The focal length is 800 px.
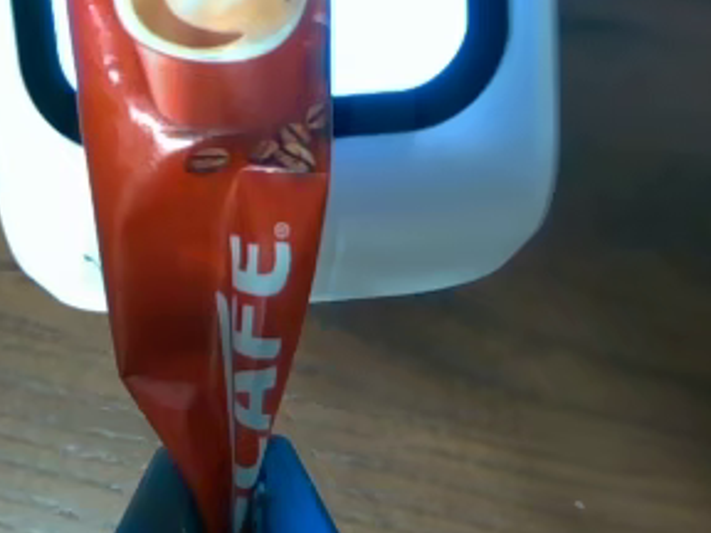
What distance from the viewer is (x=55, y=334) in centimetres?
17.7

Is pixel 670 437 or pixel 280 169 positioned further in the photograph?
pixel 670 437

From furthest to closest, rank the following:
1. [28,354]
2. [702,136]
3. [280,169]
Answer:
1. [702,136]
2. [28,354]
3. [280,169]

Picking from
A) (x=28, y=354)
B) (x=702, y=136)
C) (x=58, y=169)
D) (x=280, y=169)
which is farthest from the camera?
(x=702, y=136)

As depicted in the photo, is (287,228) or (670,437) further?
(670,437)

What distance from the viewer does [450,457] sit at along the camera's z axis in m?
0.185

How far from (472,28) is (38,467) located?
13.1cm

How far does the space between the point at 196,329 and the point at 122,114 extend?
2.1cm

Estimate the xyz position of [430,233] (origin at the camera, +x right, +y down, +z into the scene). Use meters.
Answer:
(0.011, -0.005, 0.133)

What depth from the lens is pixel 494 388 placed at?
0.187 meters

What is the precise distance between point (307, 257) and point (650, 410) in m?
0.137

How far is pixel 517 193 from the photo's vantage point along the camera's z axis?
132 mm

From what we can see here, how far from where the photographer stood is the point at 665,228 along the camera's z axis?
19.5cm

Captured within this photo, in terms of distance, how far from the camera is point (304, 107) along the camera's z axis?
72 millimetres

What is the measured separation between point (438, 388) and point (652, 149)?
0.242 feet

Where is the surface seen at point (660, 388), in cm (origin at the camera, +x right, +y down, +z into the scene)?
(6.5, 2.6, 19.1)

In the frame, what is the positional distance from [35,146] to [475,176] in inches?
2.68

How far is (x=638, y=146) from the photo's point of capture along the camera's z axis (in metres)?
0.196

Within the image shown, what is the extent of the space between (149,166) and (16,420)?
129mm

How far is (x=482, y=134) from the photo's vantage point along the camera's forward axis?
0.413ft

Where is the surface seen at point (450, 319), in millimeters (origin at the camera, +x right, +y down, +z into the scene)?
(20, 12, 187)

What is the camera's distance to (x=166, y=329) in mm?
73

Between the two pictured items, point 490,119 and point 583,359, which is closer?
point 490,119
